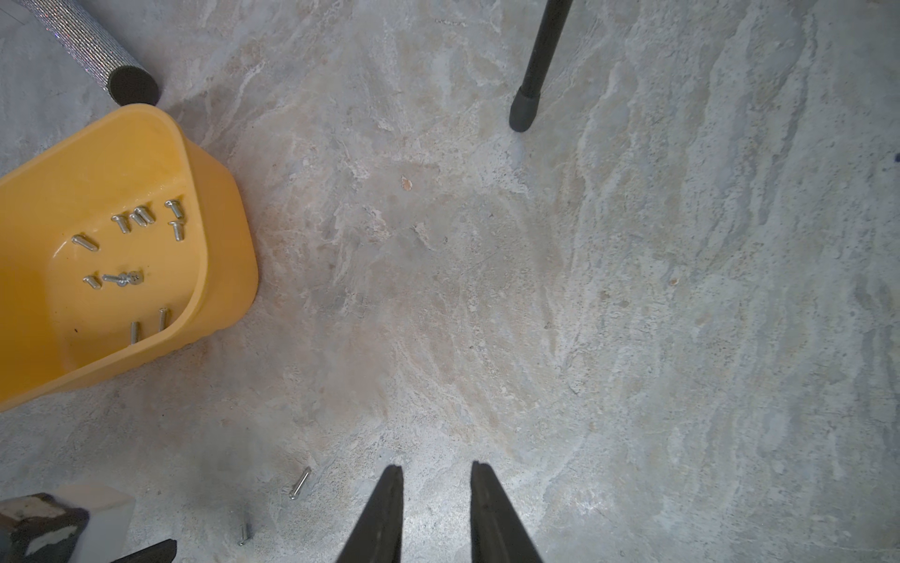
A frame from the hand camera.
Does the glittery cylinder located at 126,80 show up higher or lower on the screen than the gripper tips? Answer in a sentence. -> The glittery cylinder located at 126,80 is higher in the frame.
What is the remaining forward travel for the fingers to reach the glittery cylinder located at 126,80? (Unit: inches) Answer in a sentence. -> In the pointing direction, the distance still to close between the jaws and the glittery cylinder located at 126,80 is 10.9 in.
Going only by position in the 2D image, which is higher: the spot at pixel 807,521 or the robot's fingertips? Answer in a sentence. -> In the 2D image, the robot's fingertips appear higher than the spot at pixel 807,521.
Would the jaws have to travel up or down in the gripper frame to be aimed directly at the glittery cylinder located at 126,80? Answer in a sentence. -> In the end effector's frame, the vertical direction toward the glittery cylinder located at 126,80 is up.
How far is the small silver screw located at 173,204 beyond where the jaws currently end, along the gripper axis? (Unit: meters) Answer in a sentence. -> The small silver screw located at 173,204 lies ahead of the gripper tips, along the gripper axis, by 0.231 m.
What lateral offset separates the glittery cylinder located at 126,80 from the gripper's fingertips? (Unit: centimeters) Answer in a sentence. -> The left/right displacement of the glittery cylinder located at 126,80 relative to the tool tip is 28.6 cm left.
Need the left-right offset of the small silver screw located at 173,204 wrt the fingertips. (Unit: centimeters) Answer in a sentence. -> The sideways correction needed to align the end effector with the small silver screw located at 173,204 is 24.5 cm left.
